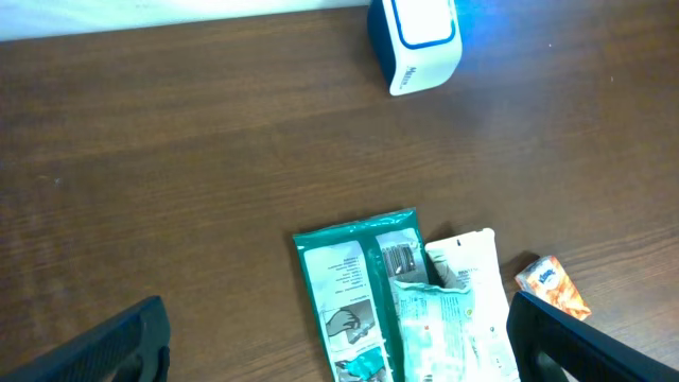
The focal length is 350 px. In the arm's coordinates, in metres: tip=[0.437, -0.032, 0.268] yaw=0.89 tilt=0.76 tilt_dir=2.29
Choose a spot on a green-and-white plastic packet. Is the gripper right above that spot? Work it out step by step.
Green-and-white plastic packet: pixel (463, 255)
Going straight down, the gripper lands at: (295, 298)
Error right in the picture ~ 0.178 m
Error up in the picture ~ 0.047 m
Picture right, in the arm's axes = (cos(yaw), sin(yaw)) = (cos(0.89), sin(0.89)) = (0.629, 0.777)
Picture up, in the arm's axes = (-sin(yaw), cos(yaw)) = (-0.777, 0.629)
Move = error right * picture right + error up * picture up = 0.178 * (0.629, 0.777) + 0.047 * (-0.777, 0.629) = (0.075, 0.168) m
Goal = tip + move = (0.437, -0.032) + (0.075, 0.168) = (0.512, 0.136) m
Length of the move = sqrt(0.075**2 + 0.168**2) = 0.184 m
Lined up (within 0.02 m)? 0.184 >= 0.02, so no
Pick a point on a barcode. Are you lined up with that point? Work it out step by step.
Barcode: pixel (399, 260)
Going straight down, the gripper lands at: (295, 298)
Error right in the picture ~ 0.110 m
Error up in the picture ~ 0.041 m
Picture right, in the arm's axes = (cos(yaw), sin(yaw)) = (cos(0.89), sin(0.89)) = (0.629, 0.777)
Picture up, in the arm's axes = (-sin(yaw), cos(yaw)) = (-0.777, 0.629)
Move = error right * picture right + error up * picture up = 0.110 * (0.629, 0.777) + 0.041 * (-0.777, 0.629) = (0.037, 0.111) m
Goal = tip + move = (0.437, -0.032) + (0.037, 0.111) = (0.474, 0.079) m
Length of the move = sqrt(0.037**2 + 0.111**2) = 0.117 m
Lined up (within 0.02 m)? 0.117 >= 0.02, so no
